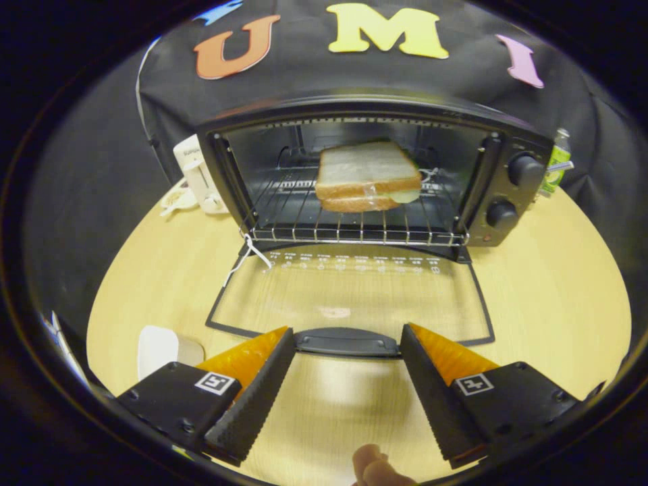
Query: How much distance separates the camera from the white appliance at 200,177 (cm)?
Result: 31.4 cm
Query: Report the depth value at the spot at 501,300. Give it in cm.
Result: 19.9 cm
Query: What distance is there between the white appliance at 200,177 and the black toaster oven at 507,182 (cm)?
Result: 42.0 cm
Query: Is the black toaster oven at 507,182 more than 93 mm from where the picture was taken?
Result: yes
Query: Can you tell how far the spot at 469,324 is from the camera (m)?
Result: 0.191 m
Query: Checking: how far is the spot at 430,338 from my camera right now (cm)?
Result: 11.4 cm
